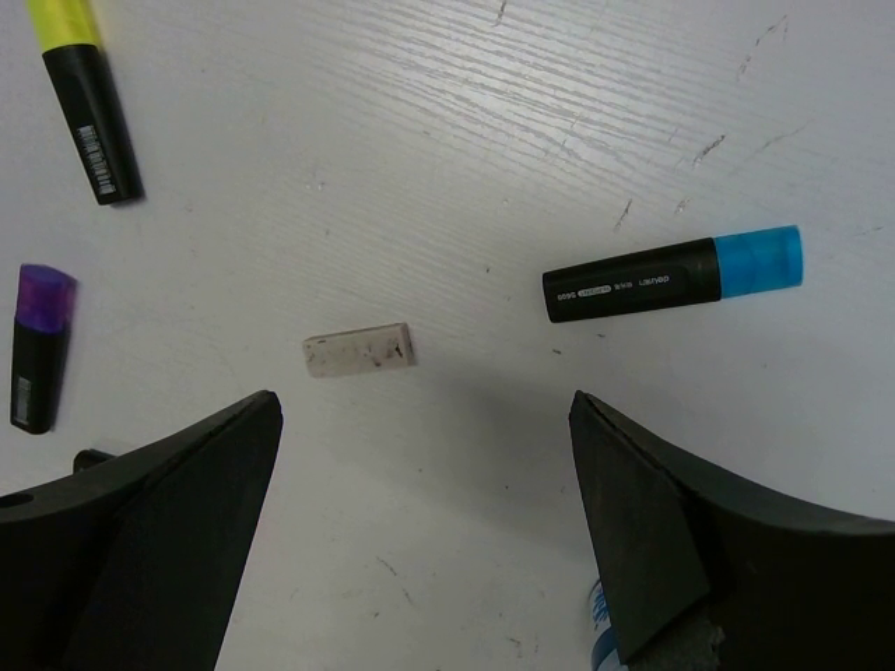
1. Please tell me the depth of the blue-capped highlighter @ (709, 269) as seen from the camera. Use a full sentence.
The blue-capped highlighter @ (709, 269) appears at a camera distance of 22.7 centimeters.
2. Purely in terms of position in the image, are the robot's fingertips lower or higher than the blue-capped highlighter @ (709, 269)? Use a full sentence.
The robot's fingertips are lower in the image.
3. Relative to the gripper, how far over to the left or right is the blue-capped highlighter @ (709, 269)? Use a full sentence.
Taken left-right from the claw, the blue-capped highlighter @ (709, 269) is located 11.5 centimeters to the right.
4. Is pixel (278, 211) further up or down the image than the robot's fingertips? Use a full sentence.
In the image, pixel (278, 211) appears further up.
